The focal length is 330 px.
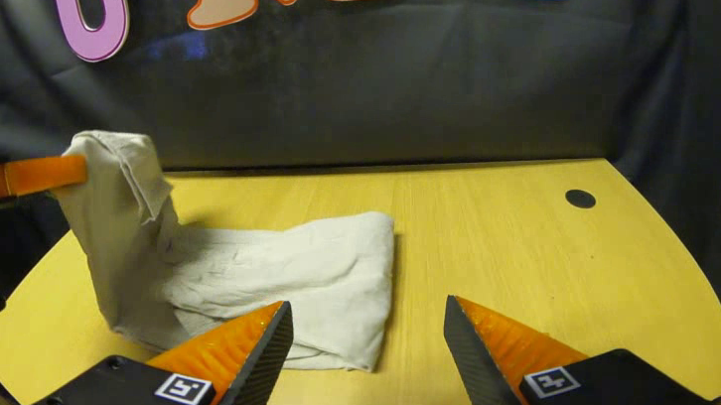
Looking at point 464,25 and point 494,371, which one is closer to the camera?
point 494,371

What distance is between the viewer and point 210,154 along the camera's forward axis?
572mm

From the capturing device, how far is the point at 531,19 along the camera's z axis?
0.364 meters

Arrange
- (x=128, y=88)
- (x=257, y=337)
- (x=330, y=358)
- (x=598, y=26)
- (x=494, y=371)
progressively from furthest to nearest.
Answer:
(x=128, y=88) → (x=598, y=26) → (x=330, y=358) → (x=257, y=337) → (x=494, y=371)

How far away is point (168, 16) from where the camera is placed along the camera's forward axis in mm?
363

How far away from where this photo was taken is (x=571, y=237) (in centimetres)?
38.1

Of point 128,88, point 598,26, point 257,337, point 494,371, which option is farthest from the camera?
point 128,88

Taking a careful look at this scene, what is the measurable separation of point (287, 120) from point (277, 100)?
4.4cm

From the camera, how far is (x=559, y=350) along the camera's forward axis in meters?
0.090

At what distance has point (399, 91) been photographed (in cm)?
46.8

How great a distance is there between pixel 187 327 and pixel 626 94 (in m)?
0.820

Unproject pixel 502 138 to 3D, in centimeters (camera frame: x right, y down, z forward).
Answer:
(25.2, -12.5, 51.5)

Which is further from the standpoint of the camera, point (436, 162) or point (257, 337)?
point (436, 162)

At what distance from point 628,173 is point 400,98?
0.560 meters

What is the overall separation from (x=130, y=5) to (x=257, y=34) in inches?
10.45

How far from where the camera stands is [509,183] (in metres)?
0.509

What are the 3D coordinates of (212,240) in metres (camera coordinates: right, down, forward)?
(-0.212, 0.066, 0.420)

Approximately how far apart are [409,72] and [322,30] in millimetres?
153

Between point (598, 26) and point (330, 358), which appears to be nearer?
point (330, 358)

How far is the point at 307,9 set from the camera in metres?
0.379

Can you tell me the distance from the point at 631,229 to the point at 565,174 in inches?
7.44

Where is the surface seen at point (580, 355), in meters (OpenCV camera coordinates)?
(0.079, 0.066, 0.083)

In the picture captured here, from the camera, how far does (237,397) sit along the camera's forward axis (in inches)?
2.93
